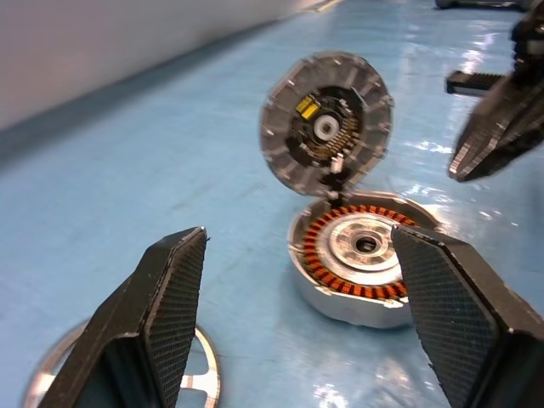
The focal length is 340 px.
Input: Range to the surface at (332, 309)?
A: 29 cm
B: 44 cm
C: 19 cm
Output: C
Input: Is the surface at (328, 389) or the surface at (418, 144) the nearer one?
A: the surface at (328, 389)
B: the surface at (418, 144)
Output: A
Input: depth check: the surface at (327, 104) vs the surface at (534, 221), which is farther
A: the surface at (534, 221)
B: the surface at (327, 104)
Output: A
Input: What distance is the surface at (494, 252) from the camera at?
A: 23 cm
B: 7 cm
C: 10 cm
D: 16 cm
Output: A
Input: Tell me if the surface at (364, 14) is beyond 150 cm from the camera.
A: No
B: Yes
Output: A
Input: what's the real distance the surface at (332, 309) to the surface at (328, 389)
A: 9 cm
B: 18 cm
C: 2 cm
D: 4 cm
Output: D
